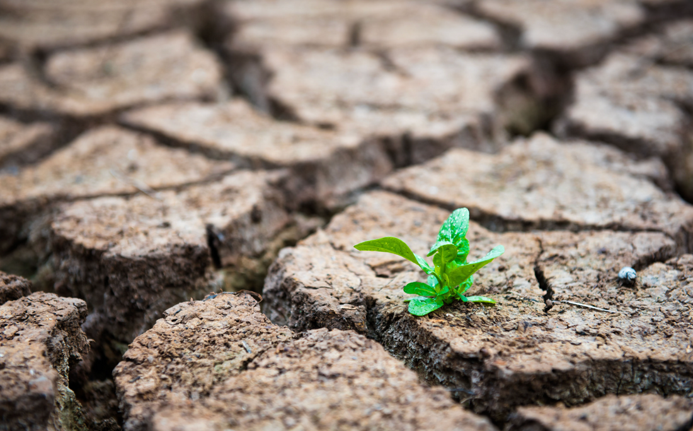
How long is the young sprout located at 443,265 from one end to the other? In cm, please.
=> I'd put the young sprout located at 443,265 at 5.9 cm.
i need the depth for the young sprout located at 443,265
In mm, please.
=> Roughly 282 mm from the viewpoint.
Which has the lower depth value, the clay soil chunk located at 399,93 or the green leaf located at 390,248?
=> Pretty sure it's the green leaf.
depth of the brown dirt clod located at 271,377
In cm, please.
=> Approximately 26.3 cm.
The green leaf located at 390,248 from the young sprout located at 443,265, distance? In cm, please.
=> Roughly 2.2 cm in a straight line.
